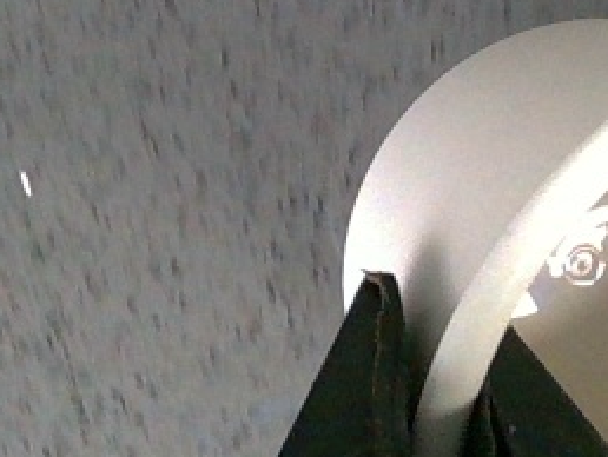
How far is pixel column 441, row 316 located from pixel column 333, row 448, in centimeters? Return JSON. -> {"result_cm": 1.6}
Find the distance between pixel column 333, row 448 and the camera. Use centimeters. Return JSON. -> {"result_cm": 7.5}
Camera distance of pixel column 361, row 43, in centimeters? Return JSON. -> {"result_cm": 20.6}
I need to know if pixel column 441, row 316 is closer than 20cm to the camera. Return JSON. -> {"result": true}
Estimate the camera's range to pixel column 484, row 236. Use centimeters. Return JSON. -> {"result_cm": 8.2}
